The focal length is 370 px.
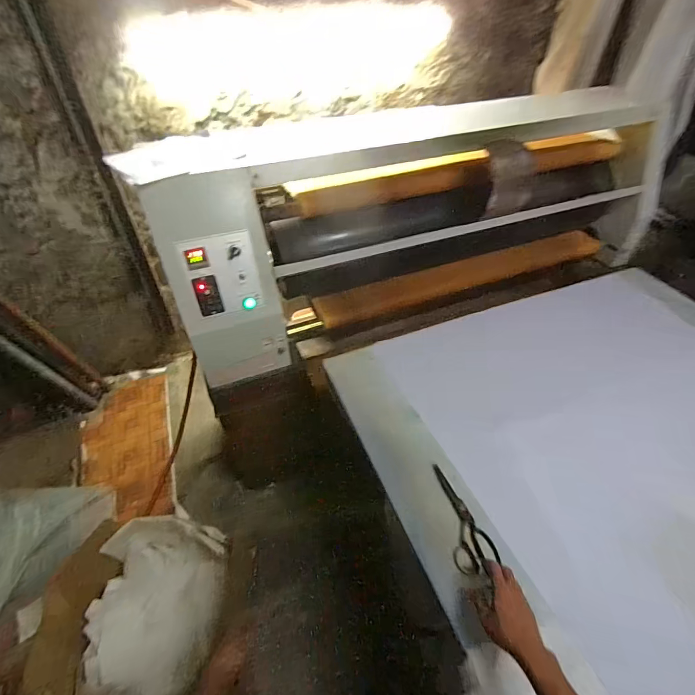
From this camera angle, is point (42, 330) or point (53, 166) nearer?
point (53, 166)

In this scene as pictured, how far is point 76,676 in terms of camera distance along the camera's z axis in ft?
3.100

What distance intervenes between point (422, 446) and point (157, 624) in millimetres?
980

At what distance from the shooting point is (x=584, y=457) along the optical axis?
715 mm

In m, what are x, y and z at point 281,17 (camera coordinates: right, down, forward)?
(-0.244, -1.213, 1.370)

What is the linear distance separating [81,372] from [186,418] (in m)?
0.689

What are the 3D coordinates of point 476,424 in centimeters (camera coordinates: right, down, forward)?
(31.0, 18.4, 89.5)

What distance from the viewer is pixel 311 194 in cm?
108.0

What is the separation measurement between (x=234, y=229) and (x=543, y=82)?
6.038ft

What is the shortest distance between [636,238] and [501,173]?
73.9 centimetres

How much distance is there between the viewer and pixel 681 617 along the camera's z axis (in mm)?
571

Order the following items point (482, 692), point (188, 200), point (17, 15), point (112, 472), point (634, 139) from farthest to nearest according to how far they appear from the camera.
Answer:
point (112, 472) → point (634, 139) → point (17, 15) → point (188, 200) → point (482, 692)

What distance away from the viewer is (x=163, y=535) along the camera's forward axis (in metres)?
1.171

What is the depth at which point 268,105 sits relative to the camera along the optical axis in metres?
1.496

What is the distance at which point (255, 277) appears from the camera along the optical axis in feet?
3.228

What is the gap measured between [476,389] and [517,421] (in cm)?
11.5

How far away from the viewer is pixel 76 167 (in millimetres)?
1422

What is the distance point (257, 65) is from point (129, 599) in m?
1.844

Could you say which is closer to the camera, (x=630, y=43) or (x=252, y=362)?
(x=252, y=362)

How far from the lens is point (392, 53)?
60.96 inches

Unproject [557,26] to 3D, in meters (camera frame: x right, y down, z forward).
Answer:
(0.948, -1.447, 1.681)

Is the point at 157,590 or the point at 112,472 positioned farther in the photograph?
the point at 112,472

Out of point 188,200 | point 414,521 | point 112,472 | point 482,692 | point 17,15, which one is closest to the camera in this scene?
point 482,692
